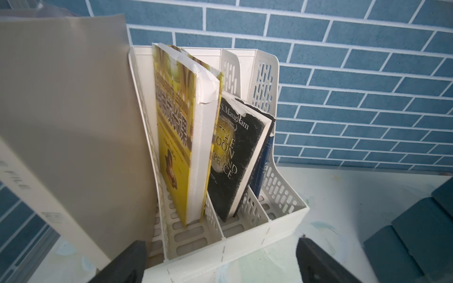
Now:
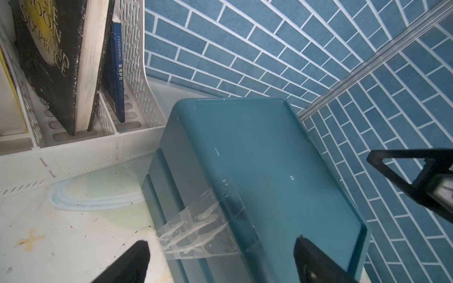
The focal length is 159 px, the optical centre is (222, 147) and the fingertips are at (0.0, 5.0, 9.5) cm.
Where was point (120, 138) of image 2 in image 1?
[272, 225]
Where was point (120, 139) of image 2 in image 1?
[272, 225]
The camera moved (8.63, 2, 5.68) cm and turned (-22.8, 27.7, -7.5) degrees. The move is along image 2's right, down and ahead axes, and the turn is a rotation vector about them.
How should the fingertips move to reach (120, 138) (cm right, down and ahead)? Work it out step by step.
Same point in image 1: (272, 225)
Lens distortion: small
Corrected for the turn = (272, 225) rotated by (22.8, -27.7, 7.5) degrees = (186, 155)
Parallax in x = 186 - 120 = 66 px
Pixels from centre = 186 - 222 = -36 px
Depth = (focal length × move right - pixels from centre × move ahead) / parallax = (159 × 8.63 - (-36) × 5.68) / 66 = (1372.17 - (-204.48)) / 66 = 1576.65 / 66 = 23.9 cm
Right of the camera = (x - centre x) × depth / focal length = (120 - 222) × 23.9 / 159 = -15.3 cm
Down from the camera = (y - centre y) × depth / focal length = (138 - 147) × 23.9 / 159 = -1.4 cm
Offset = (right, down, depth) - fingertips = (-15.3, -1.4, 23.9) - (0.0, 5.0, 9.5) = (-15.3, -6.4, 14.4) cm
Between the fingers? no
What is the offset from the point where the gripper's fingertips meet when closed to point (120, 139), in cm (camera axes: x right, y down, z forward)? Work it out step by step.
Same point in image 1: (272, 225)
Lens distortion: small
Corrected for the turn = (272, 225) rotated by (22.8, -27.7, 7.5) degrees = (186, 155)
Parallax in x = 186 - 120 = 66 px
Pixels from centre = 186 - 222 = -36 px
Depth = (focal length × move right - pixels from centre × move ahead) / parallax = (159 × 8.63 - (-36) × 5.68) / 66 = (1372.17 - (-204.48)) / 66 = 1576.65 / 66 = 23.9 cm
Right of the camera = (x - centre x) × depth / focal length = (120 - 222) × 23.9 / 159 = -15.3 cm
Down from the camera = (y - centre y) × depth / focal length = (139 - 147) × 23.9 / 159 = -1.2 cm
Offset = (right, down, depth) - fingertips = (-15.3, -1.2, 23.9) - (0.0, 5.0, 9.5) = (-15.3, -6.2, 14.4) cm
Between the fingers? no
